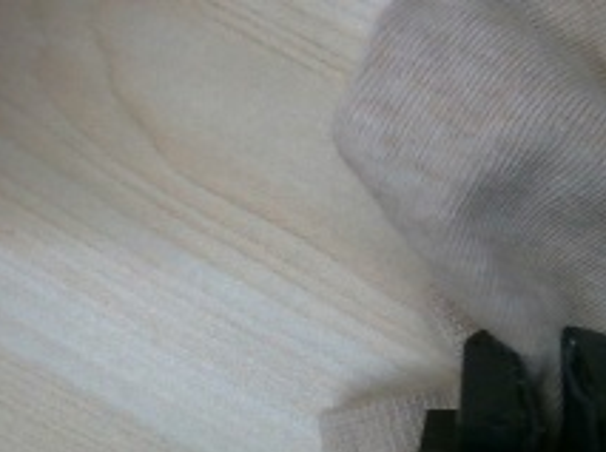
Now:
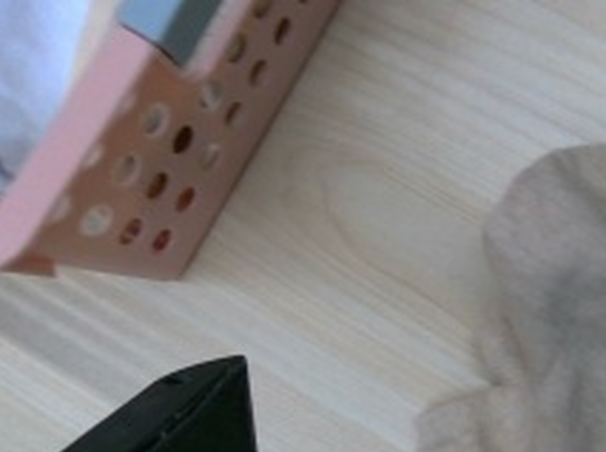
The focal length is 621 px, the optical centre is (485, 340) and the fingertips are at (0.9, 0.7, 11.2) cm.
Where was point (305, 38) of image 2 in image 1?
out of view
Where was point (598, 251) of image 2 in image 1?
[570, 146]
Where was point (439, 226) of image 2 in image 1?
[311, 104]
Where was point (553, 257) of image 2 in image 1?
[475, 171]
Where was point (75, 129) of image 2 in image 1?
out of view
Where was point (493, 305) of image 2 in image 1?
[408, 244]
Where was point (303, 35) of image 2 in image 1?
out of view
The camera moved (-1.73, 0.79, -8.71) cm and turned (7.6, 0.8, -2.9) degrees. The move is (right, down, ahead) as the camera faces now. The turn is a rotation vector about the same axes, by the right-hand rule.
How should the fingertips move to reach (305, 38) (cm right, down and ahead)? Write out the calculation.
In image 1: out of view, so can't triangulate
Estimated depth ≈ 20.1 cm
Right of the camera = (x − centre x) × depth / focal length = (305 − 485) × 20.1 / 621 = -5.8 cm
Down from the camera = (y − centre y) × depth / focal length = (38 − 340) × 20.1 / 621 = -9.8 cm
From the fingertips = (right, down, depth) − fingertips = (-5.8, -9.8, 20.1) − (0.9, 0.7, 11.2) = (-6.7, -10.5, 8.9) cm
Would closing now pinch that exact spot? no
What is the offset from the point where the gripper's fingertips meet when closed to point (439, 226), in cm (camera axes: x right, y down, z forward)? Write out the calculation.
In image 1: (311, 104)
Lens distortion: small
With the camera's turn undone = (311, 104) rotated by (-7.6, -0.8, 2.9) degrees = (319, 185)
Parallax in x = 319 − 439 = -120 px
Pixels from centre = 319 − 485 = -166 px
Depth = (focal length × move right − pixels from centre × move ahead) / parallax = (621 × (-1.73) − (-166) × (-8.71)) / (-120) = (-1074.33 − 1445.86) / (-120) = -2520.19 / (-120) = 21.0 cm
Right of the camera = (x − centre x) × depth / focal length = (439 − 485) × 21.0 / 621 = -1.6 cm
Down from the camera = (y − centre y) × depth / focal length = (226 − 340) × 21.0 / 621 = -3.9 cm
From the fingertips = (right, down, depth) − fingertips = (-1.6, -3.9, 21.0) − (0.9, 0.7, 11.2) = (-2.5, -4.6, 9.8) cm
Would closing now pinch that exact spot? no
